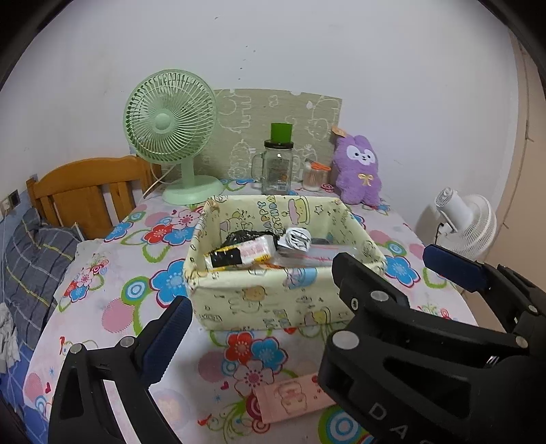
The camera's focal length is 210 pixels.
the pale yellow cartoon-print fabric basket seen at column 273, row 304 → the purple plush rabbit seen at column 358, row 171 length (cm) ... 45
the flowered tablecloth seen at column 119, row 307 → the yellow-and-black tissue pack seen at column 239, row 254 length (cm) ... 20
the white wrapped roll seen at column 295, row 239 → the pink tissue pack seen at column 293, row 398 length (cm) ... 17
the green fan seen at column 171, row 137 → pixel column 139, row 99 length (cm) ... 12
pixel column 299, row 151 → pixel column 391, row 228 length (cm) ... 35
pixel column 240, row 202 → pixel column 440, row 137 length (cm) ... 79
